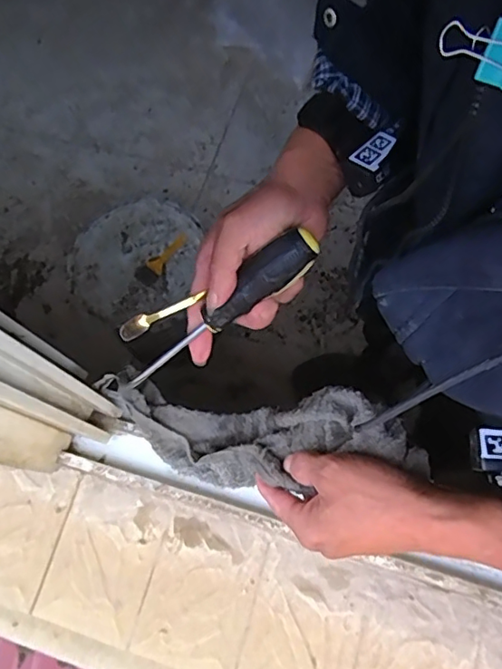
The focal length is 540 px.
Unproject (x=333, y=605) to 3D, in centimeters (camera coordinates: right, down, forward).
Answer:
(7.5, 24.5, 50.4)

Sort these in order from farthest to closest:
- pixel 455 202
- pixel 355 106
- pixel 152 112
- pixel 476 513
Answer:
1. pixel 152 112
2. pixel 355 106
3. pixel 476 513
4. pixel 455 202

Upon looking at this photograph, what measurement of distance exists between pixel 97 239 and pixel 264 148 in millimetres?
660

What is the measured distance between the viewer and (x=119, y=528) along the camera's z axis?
536 mm

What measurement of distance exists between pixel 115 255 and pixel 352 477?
2.852 feet

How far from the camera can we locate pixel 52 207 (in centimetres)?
151.6

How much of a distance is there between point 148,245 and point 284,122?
748 mm

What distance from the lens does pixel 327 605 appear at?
1.654ft

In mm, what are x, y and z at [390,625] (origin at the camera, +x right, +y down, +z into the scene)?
(125, 257, 492)

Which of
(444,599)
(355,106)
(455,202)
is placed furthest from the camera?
(444,599)

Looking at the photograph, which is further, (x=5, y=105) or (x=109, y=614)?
(x=5, y=105)

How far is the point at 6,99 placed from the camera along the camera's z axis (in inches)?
65.03

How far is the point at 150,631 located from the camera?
512 mm

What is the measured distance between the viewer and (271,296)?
15.80 inches

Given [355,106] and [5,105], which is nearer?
[355,106]

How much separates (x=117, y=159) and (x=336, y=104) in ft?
4.207

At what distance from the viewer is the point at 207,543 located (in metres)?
0.525

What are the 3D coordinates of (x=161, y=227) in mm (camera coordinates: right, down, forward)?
(-190, -228, 1141)

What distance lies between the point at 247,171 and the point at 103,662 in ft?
4.217

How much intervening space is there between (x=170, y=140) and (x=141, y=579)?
4.377 ft

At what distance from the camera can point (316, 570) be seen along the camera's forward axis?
20.12 inches

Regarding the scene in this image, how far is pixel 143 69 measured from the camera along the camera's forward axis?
1.676 m

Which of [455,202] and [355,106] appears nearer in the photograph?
[455,202]
